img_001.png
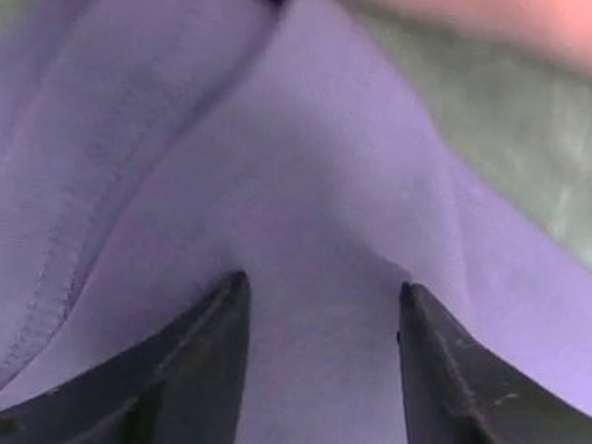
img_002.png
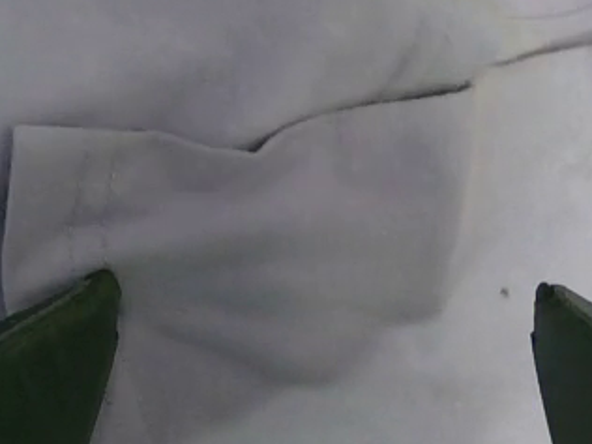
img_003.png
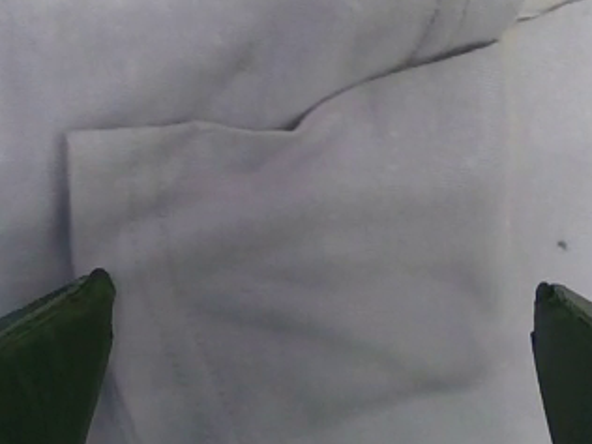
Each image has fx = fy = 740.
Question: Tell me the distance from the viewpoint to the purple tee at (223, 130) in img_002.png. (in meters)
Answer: 0.167 m.

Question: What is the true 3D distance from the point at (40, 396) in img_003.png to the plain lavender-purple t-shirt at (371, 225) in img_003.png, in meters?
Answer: 0.093 m.

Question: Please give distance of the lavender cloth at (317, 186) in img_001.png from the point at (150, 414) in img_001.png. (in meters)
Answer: 0.074 m.

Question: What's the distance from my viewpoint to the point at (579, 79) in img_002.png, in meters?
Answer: 0.212 m.

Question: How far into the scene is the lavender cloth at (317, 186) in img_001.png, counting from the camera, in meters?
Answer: 0.149 m.

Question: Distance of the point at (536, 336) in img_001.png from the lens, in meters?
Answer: 0.185 m.

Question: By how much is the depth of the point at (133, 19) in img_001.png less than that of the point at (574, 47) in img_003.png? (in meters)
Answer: 0.077 m.

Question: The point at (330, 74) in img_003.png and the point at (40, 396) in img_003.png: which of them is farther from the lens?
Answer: The point at (330, 74) in img_003.png.

